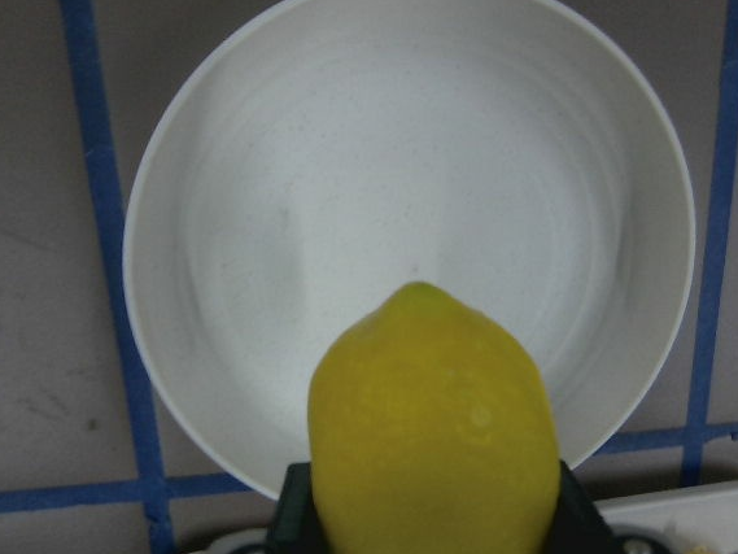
Operator: In terms of depth, which comes first from the camera: the spot at pixel (223, 219) or the spot at pixel (109, 518)? Format: JSON
Robot: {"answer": "spot at pixel (223, 219)"}
Operator: Say the depth of the spot at pixel (693, 88). I need it in inches. Roughly is fine. Format: JSON
Robot: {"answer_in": 9}
Operator: Ranking the spot at pixel (97, 131) and the spot at pixel (394, 552) by distance from the camera, which comes out farther? Format: JSON
Robot: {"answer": "spot at pixel (97, 131)"}
Operator: From the camera, how far is the spot at pixel (243, 383) in inches? Roughly is fine. Format: JSON
Robot: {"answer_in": 9}
